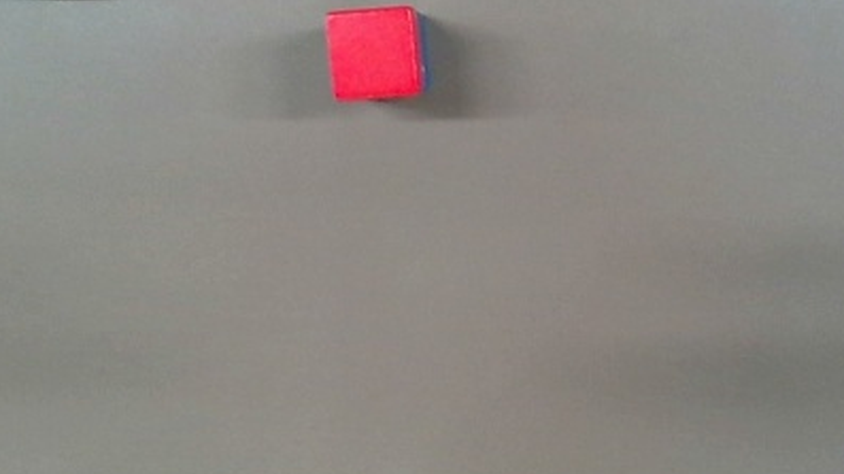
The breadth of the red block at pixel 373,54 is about 53 mm.
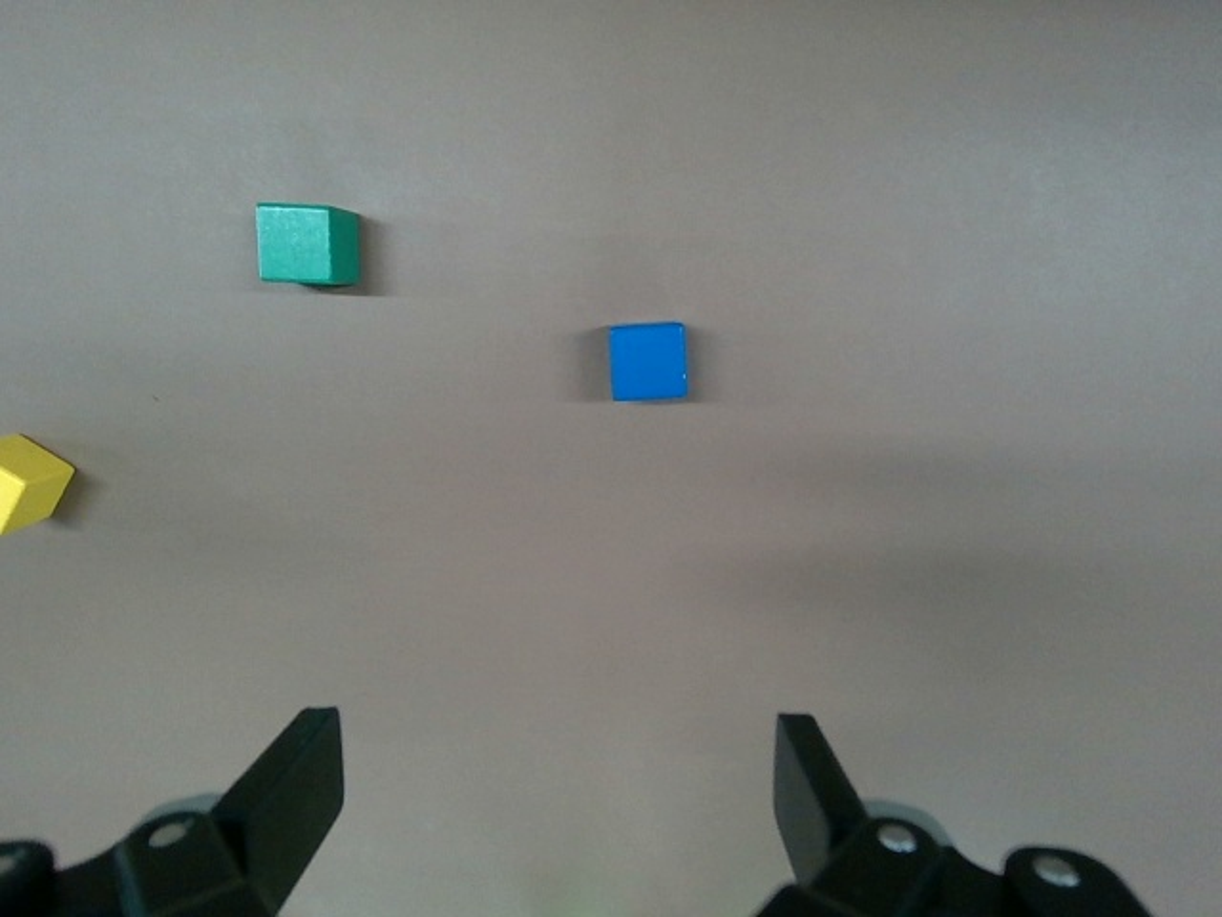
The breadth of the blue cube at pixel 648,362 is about 50 mm.
